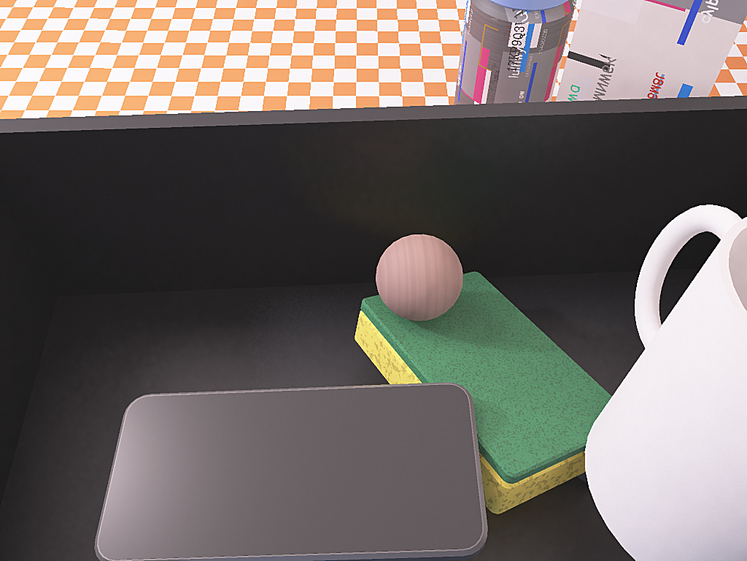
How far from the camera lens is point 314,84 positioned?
516 mm

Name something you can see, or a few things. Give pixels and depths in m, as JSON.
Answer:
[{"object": "ball", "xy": [419, 277], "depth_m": 0.296}, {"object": "sponge", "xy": [502, 381], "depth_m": 0.298}]

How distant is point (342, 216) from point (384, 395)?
0.110 meters

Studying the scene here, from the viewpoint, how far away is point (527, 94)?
16.59 inches

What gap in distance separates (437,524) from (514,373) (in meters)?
0.084

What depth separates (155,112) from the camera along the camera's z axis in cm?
49.4

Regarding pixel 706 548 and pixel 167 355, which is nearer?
pixel 706 548

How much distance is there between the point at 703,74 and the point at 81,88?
42.0 cm

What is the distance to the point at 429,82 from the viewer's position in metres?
0.519

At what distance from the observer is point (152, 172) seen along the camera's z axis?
0.320m

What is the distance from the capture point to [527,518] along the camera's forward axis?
0.314 m

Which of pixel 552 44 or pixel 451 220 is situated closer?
pixel 451 220

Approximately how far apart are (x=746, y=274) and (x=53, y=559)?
30.5cm

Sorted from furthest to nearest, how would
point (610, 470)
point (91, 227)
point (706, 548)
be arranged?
point (91, 227)
point (610, 470)
point (706, 548)

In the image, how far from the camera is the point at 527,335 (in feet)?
1.074

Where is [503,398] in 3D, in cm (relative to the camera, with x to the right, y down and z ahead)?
(5.5, 5.0, 29.0)

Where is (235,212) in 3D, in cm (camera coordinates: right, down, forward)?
(-6.9, -3.4, 34.5)

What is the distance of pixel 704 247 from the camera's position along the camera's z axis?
390 millimetres
